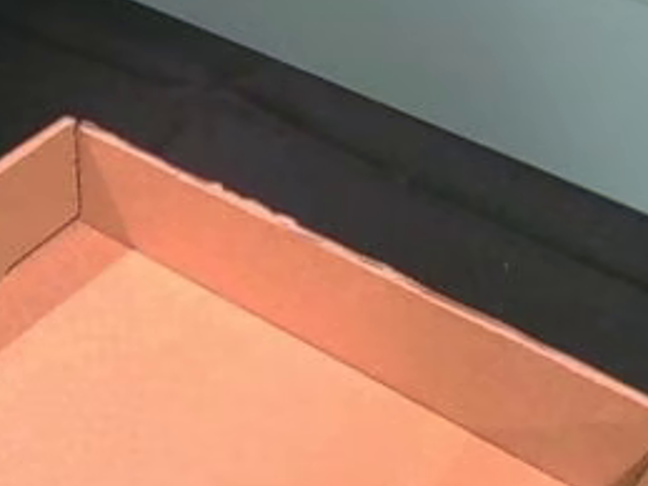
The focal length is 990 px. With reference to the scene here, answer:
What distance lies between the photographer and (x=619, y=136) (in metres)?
0.68

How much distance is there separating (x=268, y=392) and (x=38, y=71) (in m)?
0.19

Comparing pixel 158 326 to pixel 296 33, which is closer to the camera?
pixel 158 326

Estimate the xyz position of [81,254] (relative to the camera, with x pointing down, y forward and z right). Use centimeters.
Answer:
(0.4, 31.9, -8.0)

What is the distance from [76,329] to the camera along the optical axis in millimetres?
294

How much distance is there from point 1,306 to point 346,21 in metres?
0.49

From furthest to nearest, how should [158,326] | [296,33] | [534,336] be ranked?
[296,33] → [534,336] → [158,326]

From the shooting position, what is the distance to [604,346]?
12.97 inches

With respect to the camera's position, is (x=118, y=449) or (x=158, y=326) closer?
(x=118, y=449)

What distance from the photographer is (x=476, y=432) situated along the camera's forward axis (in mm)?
291

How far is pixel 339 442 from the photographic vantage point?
0.28m

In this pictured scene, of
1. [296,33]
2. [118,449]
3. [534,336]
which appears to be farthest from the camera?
[296,33]

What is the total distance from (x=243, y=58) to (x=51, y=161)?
13.9 cm

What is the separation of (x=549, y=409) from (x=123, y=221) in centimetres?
14.2

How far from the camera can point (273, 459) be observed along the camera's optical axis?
0.27 meters

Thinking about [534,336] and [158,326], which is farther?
[534,336]

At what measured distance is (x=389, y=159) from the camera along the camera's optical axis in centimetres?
38.6

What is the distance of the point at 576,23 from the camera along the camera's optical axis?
25.75 inches

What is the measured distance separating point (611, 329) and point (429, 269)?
0.196 feet

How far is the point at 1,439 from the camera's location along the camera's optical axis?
0.26m

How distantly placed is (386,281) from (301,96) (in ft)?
0.49

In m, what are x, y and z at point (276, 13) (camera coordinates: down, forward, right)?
(-0.177, 0.772, -0.038)

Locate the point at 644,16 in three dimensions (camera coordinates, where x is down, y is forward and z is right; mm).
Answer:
(-134, 631, 186)
